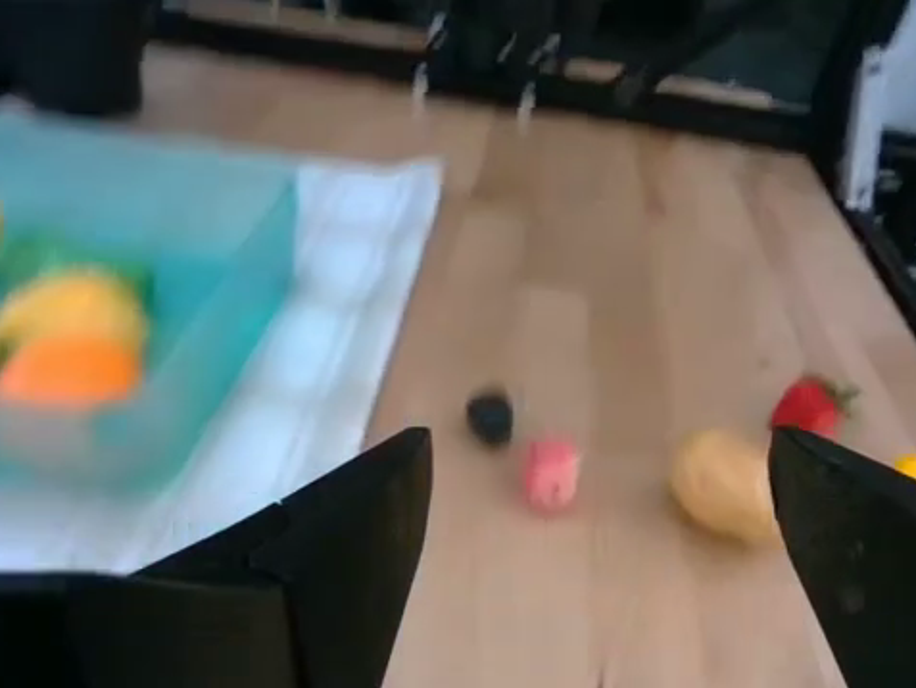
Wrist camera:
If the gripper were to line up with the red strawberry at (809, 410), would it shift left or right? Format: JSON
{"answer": "right"}
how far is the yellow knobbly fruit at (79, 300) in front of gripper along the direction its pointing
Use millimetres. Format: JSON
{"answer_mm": 161}
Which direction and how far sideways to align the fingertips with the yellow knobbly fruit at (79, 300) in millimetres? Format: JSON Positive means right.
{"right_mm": -207}
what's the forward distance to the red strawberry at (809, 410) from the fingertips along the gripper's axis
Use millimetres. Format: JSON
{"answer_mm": 201}
